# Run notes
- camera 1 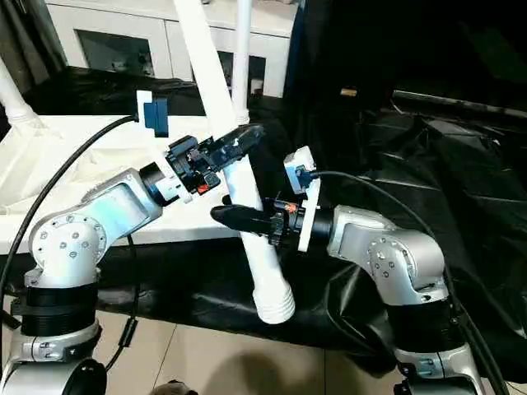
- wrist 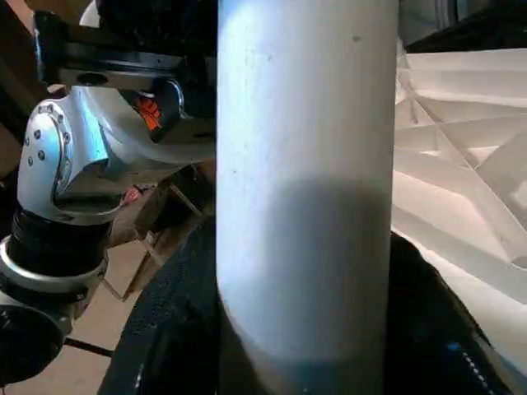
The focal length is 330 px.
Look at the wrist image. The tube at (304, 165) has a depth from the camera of 6.3 cm.
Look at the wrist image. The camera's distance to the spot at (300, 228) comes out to 6.4 cm.
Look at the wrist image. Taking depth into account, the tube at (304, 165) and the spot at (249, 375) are 4.7 cm apart.
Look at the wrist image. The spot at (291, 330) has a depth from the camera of 6.6 cm.
